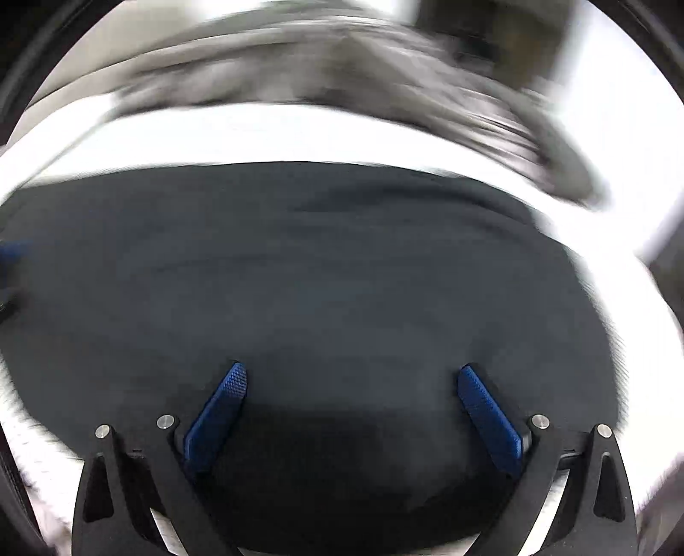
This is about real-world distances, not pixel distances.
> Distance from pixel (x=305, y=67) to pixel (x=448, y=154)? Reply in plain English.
The Euclidean distance from pixel (x=448, y=154) to pixel (x=305, y=67) measures 39.6 cm.
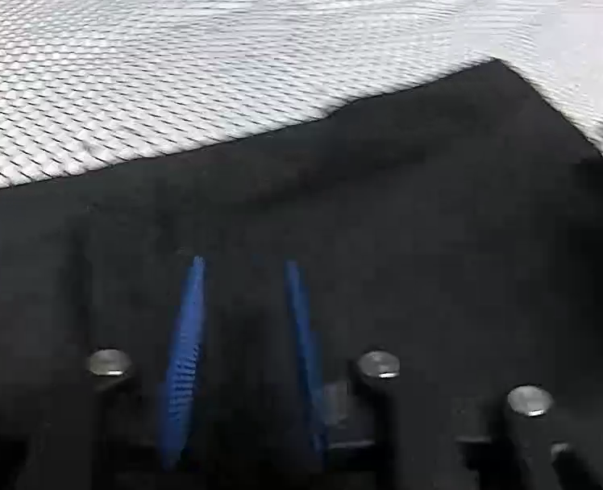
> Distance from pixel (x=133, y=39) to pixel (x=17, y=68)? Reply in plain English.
The Euclidean distance from pixel (x=17, y=68) to pixel (x=133, y=39) measures 7.2 cm.
